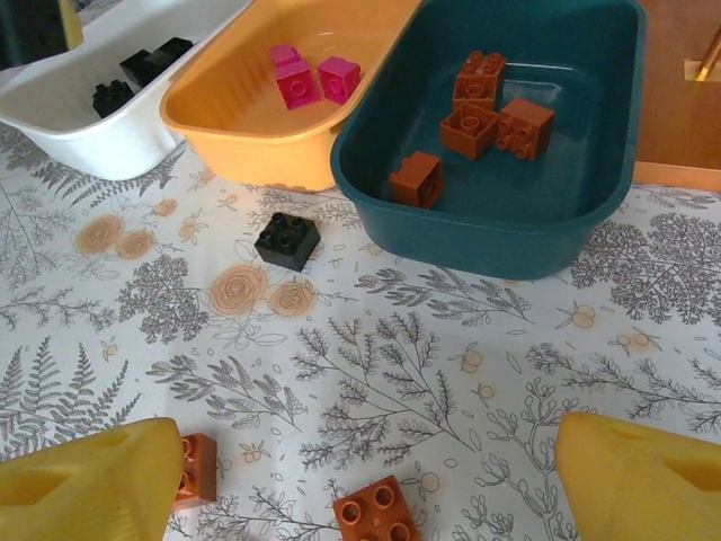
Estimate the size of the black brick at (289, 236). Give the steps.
Real size ≈ 3.6 cm
Opposite edges: (276, 264), (299, 217)
Size in pixels = √((299 - 276)² + (264 - 217)²) = 52 px
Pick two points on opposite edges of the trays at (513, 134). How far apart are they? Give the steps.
Real size ≈ 16.2 cm
Opposite edges: (348, 121), (636, 144)
Size in pixels = √((636 - 348)² + (144 - 121)²) = 289 px
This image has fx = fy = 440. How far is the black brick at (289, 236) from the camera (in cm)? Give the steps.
Depth = focal length × real size / size in pixels = 440 × 3.6 / 52 = 30.5 cm
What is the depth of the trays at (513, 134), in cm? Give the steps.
Depth = focal length × real size / size in pixels = 440 × 16.2 / 289 = 24.7 cm
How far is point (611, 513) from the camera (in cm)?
7.5
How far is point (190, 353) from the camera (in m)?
0.279
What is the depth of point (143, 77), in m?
0.447
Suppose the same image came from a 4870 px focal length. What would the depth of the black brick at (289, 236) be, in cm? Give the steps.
Depth = focal length × real size / size in pixels = 4870 × 3.6 / 52 = 337.2 cm
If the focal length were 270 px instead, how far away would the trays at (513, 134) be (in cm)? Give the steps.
Depth = focal length × real size / size in pixels = 270 × 16.2 / 289 = 15.1 cm
